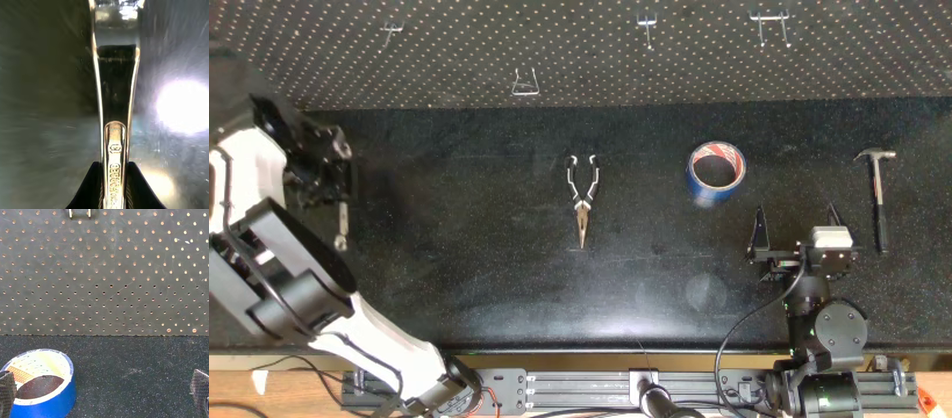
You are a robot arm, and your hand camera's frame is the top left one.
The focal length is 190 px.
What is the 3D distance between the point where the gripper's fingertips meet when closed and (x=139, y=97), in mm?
47

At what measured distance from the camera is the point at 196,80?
0.106 meters

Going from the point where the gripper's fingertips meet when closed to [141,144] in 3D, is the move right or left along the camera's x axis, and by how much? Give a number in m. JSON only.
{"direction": "right", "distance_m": 0.022}

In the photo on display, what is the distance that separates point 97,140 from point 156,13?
0.274ft

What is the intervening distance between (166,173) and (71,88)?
3.53 inches

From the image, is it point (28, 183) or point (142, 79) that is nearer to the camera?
point (142, 79)

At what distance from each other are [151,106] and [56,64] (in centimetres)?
6.2

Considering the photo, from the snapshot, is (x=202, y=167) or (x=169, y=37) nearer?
(x=169, y=37)

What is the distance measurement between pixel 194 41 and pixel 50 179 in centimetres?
13.4

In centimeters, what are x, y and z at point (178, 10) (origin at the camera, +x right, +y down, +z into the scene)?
(3.7, -4.7, 9.3)

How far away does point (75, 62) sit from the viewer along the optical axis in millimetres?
106

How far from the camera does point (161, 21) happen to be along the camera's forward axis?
0.096 meters

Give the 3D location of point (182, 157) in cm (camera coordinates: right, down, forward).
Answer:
(5.3, 3.7, 12.8)

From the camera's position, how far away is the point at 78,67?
107mm

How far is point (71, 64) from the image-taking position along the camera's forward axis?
0.107 m

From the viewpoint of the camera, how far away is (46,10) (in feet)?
0.318

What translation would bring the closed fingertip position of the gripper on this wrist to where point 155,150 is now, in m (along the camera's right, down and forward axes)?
(0.032, -0.005, 0.031)

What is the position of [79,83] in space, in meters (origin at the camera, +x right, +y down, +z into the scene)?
(-0.015, -0.012, 0.111)

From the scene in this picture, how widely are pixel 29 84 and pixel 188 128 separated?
10.2cm

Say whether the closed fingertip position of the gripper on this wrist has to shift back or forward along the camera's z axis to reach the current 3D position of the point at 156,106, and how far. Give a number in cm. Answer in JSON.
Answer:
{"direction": "forward", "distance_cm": 1.8}

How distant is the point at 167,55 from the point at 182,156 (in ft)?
0.231

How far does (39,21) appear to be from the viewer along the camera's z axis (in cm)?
9.9

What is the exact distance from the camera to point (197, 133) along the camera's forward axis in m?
0.120

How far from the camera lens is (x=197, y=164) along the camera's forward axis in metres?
0.129
